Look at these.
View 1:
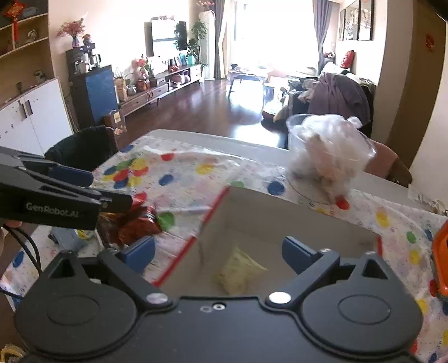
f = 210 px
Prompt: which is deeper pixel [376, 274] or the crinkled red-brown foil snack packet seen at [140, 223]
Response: The crinkled red-brown foil snack packet seen at [140, 223].

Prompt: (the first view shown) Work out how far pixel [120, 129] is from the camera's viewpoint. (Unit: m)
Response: 2.25m.

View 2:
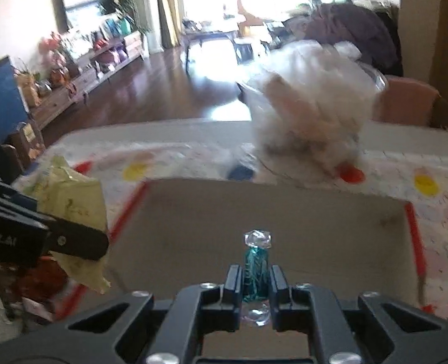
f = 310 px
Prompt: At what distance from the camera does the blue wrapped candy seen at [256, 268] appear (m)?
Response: 0.13m.

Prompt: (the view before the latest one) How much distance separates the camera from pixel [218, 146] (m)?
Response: 0.65m.

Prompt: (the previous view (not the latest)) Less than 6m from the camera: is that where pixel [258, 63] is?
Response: Yes.

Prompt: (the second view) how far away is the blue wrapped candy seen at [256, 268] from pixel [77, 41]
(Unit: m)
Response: 3.93m.

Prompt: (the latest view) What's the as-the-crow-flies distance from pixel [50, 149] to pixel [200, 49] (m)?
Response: 3.44m.

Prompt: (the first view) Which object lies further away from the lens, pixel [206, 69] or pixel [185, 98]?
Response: Pixel [206, 69].

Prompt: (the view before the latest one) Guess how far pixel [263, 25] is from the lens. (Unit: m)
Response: 3.37m.

